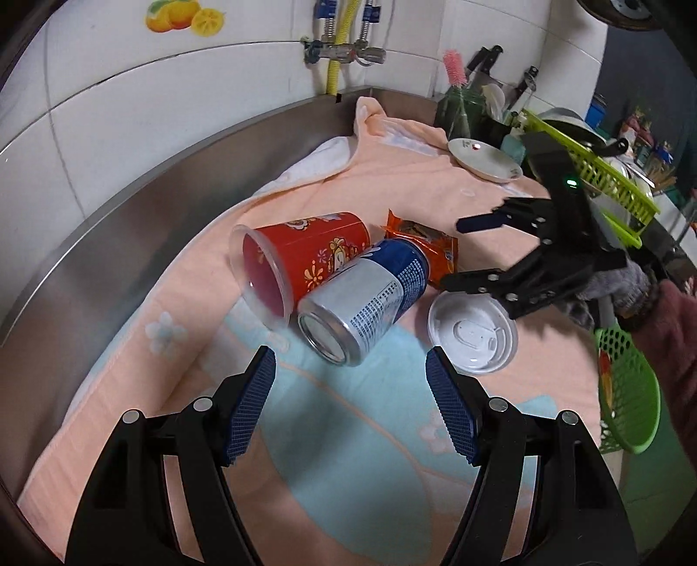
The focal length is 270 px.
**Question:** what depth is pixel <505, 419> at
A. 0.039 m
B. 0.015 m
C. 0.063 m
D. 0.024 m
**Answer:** C.

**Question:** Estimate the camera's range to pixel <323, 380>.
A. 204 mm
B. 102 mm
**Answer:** A.

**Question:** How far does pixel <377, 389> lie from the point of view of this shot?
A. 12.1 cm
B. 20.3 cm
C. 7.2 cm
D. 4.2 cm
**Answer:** B.

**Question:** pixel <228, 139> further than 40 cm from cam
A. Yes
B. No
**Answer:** B.

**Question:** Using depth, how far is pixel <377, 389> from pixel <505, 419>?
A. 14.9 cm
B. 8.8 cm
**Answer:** A.

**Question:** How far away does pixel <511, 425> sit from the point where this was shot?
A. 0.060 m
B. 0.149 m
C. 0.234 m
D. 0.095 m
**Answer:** A.

